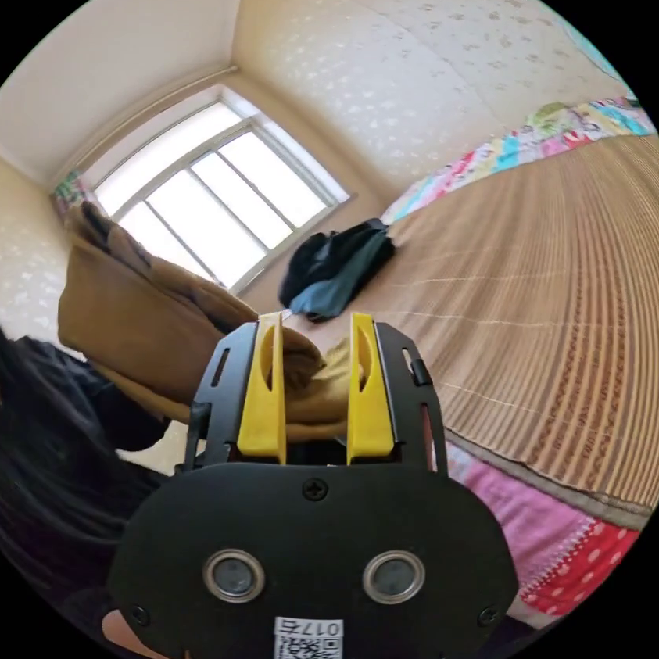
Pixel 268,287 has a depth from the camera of 6.3 feet.
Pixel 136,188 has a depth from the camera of 4.6 feet.
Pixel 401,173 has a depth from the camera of 5.6 feet.
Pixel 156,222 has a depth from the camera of 5.2 feet.
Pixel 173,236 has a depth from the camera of 5.4 feet.
